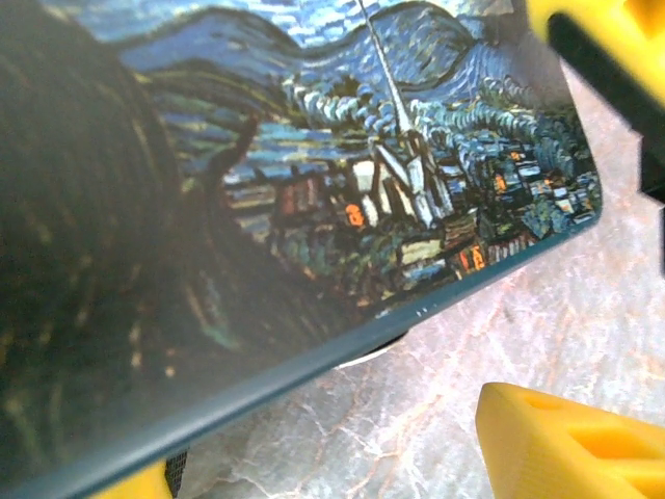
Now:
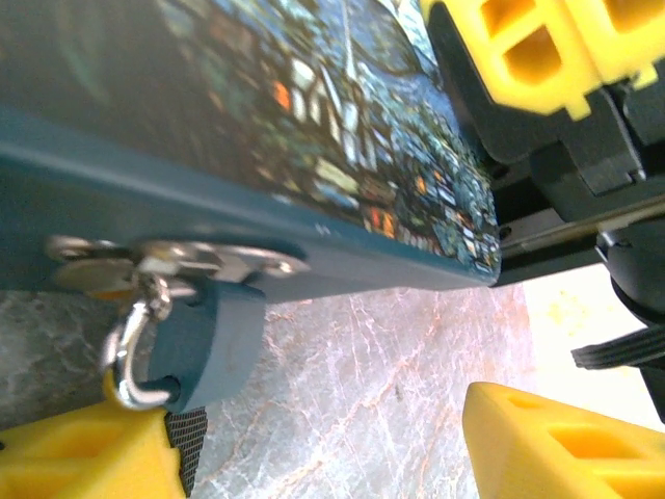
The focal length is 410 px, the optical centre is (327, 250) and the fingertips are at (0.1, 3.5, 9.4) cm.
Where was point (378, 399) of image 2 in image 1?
[488, 326]
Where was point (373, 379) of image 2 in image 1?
[478, 308]
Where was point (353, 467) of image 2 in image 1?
[473, 394]
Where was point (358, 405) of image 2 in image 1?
[467, 336]
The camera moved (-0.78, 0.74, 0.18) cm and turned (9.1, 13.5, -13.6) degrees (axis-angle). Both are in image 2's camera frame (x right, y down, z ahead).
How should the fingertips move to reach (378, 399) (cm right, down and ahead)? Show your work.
In image 1: (488, 326)
Lens distortion: small
With the camera's turn undone = (488, 326) rotated by (-9.1, -13.5, 13.6) degrees = (361, 414)
Parallax in x = 361 - 378 = -17 px
Pixels from centre = 361 - 327 = 34 px
Depth = (focal length × move right - pixels from centre × move ahead) / parallax = (410 × (-0.78) - 34 × 0.18) / (-17) = (-319.8 - 6.12) / (-17) = -325.92 / (-17) = 19.2 cm
Right of the camera = (x - centre x) × depth / focal length = (378 - 327) × 19.2 / 410 = 2.4 cm
Down from the camera = (y - centre y) × depth / focal length = (399 - 250) × 19.2 / 410 = 7.0 cm
From the fingertips = (right, down, depth) - fingertips = (2.4, 7.0, 19.2) - (0.1, 3.5, 9.4) = (2.3, 3.5, 9.8) cm
Would the fingertips close on that exact spot? no
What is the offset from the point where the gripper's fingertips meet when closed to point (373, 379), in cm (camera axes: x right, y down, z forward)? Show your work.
In image 1: (478, 308)
Lens distortion: small
With the camera's turn undone = (478, 308) rotated by (-9.1, -13.5, 13.6) degrees = (355, 394)
Parallax in x = 355 - 373 = -18 px
Pixels from centre = 355 - 327 = 28 px
Depth = (focal length × move right - pixels from centre × move ahead) / parallax = (410 × (-0.78) - 28 × 0.18) / (-18) = (-319.8 - 5.04) / (-18) = -324.84 / (-18) = 18.0 cm
Right of the camera = (x - centre x) × depth / focal length = (373 - 327) × 18.0 / 410 = 2.0 cm
Down from the camera = (y - centre y) × depth / focal length = (379 - 250) × 18.0 / 410 = 5.7 cm
From the fingertips = (right, down, depth) - fingertips = (2.0, 5.7, 18.0) - (0.1, 3.5, 9.4) = (1.9, 2.2, 8.6) cm
Would the fingertips close on that exact spot? no
